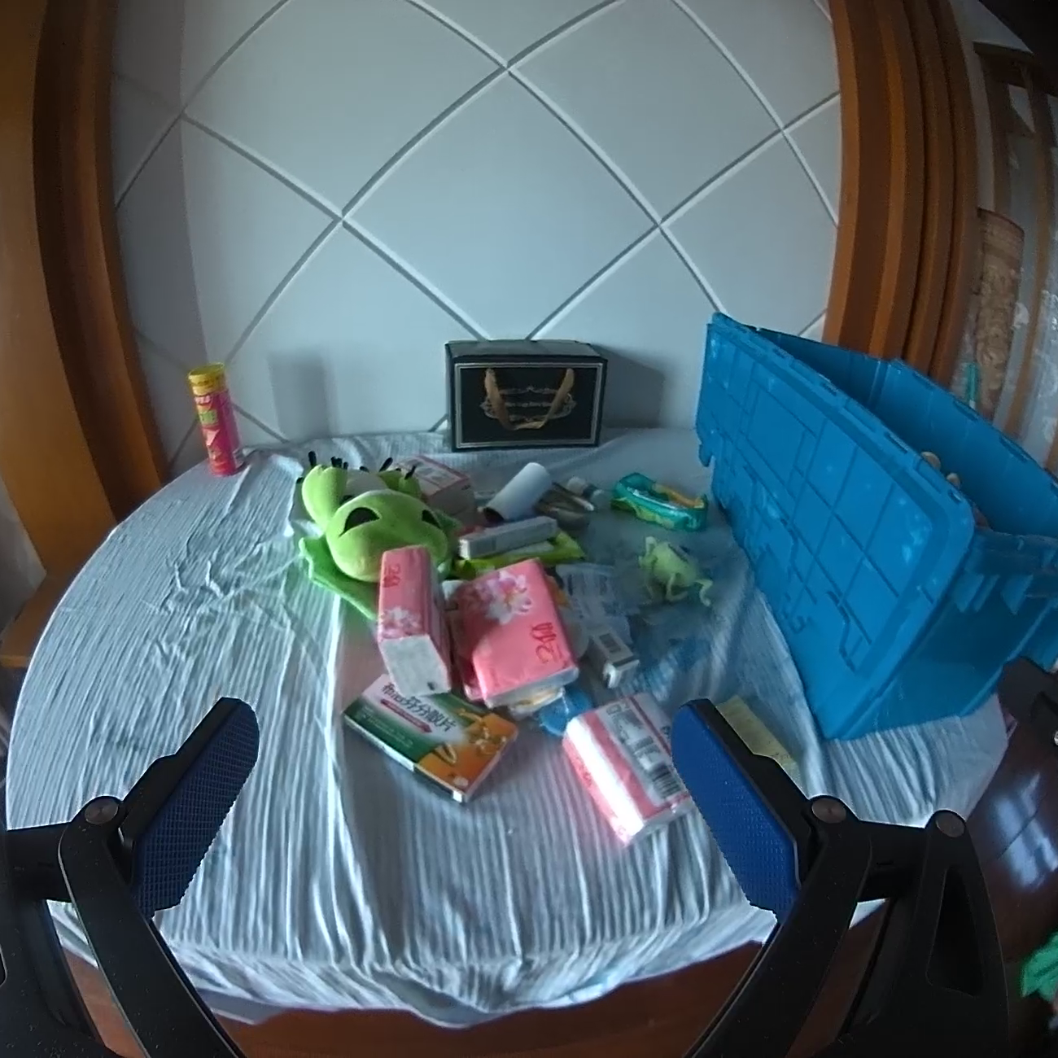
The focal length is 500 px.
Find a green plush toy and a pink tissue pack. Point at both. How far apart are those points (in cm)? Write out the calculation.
Green plush toy: pixel (364, 512), depth ≈ 52.1 cm
Pink tissue pack: pixel (409, 622), depth ≈ 40.4 cm
Offset across the image ≈ 11.8 cm
Depth offset = 52.1 - 40.4 = 11.7 cm
Distance = sqrt(offset across the image^2 + depth offset^2) = sqrt(11.8^2 + 11.7^2) = 16.6 cm
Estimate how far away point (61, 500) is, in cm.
79.6
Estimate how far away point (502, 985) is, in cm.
29.1
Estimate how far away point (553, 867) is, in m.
0.336
